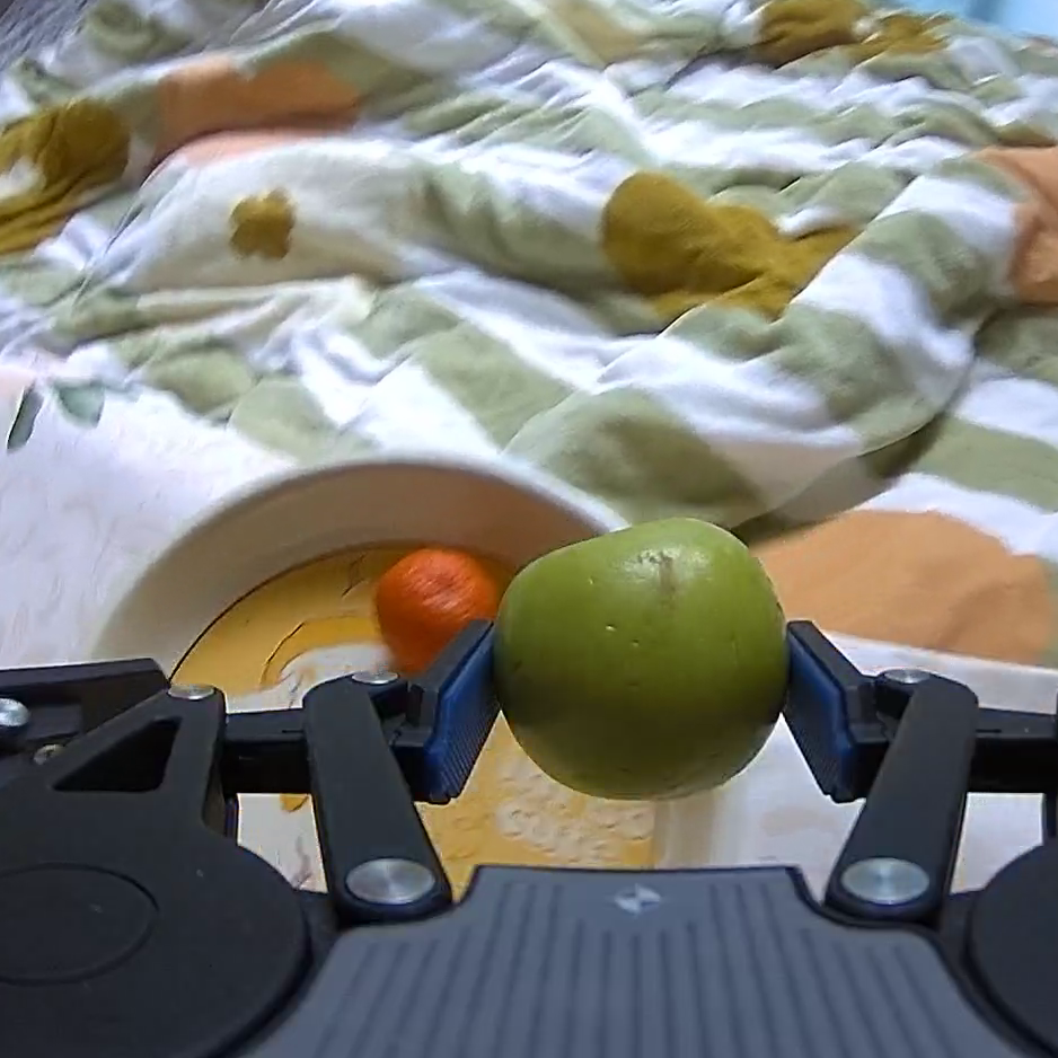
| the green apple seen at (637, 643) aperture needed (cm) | 4 |
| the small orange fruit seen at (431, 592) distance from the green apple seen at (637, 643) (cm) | 12 |
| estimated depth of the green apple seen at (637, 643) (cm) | 12 |
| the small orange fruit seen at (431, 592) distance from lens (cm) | 22 |
